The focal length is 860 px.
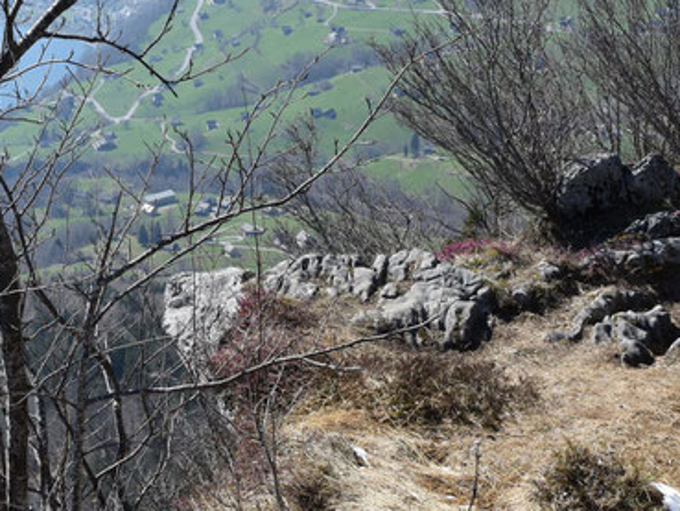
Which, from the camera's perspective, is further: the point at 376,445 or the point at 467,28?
the point at 467,28

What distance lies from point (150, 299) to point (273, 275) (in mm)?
4174

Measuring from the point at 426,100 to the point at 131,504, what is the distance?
30.3 feet

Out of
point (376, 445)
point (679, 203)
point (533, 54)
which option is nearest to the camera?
point (376, 445)

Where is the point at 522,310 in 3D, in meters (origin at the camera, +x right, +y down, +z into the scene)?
(2.06, 0.63, 10.30)

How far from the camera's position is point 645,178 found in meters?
11.9

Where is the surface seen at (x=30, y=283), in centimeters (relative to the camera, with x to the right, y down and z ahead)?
(-196, 18, 524)

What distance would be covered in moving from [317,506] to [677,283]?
638 centimetres

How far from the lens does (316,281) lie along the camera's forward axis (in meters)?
11.8

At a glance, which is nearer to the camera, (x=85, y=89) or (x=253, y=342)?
(x=85, y=89)

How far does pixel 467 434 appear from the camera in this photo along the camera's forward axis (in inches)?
282

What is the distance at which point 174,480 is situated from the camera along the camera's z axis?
7623mm

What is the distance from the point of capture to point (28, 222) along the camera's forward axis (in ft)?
19.2

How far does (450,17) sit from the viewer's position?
46.7 ft

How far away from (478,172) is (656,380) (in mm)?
6892

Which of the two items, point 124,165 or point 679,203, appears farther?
point 124,165

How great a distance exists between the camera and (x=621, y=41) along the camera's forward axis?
673 inches

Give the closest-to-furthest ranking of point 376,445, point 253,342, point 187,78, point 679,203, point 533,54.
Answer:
point 187,78
point 376,445
point 253,342
point 679,203
point 533,54

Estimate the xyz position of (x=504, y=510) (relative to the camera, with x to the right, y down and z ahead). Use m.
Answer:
(1.01, 1.61, 5.69)

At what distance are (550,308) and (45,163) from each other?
7203mm

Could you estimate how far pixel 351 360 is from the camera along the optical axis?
843cm

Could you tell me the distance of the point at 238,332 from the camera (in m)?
9.43

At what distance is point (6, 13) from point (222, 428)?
164 inches
